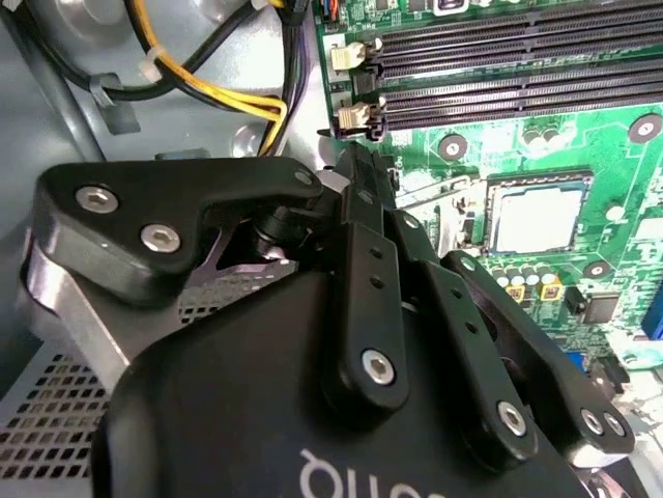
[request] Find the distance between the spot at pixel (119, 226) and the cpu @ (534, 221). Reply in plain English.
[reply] I get 17.1 centimetres.
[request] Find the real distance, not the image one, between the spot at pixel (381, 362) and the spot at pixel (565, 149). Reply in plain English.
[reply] I'd say 14.6 centimetres.
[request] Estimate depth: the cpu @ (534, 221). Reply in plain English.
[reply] Its depth is about 18.4 centimetres.
